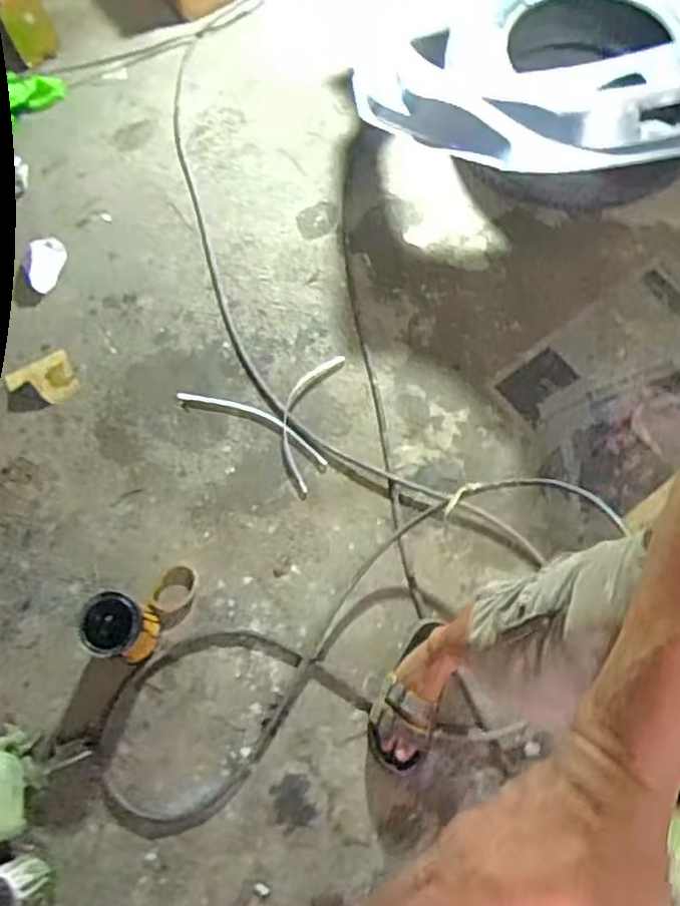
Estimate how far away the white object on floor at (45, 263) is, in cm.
155.8
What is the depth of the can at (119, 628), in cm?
122.7
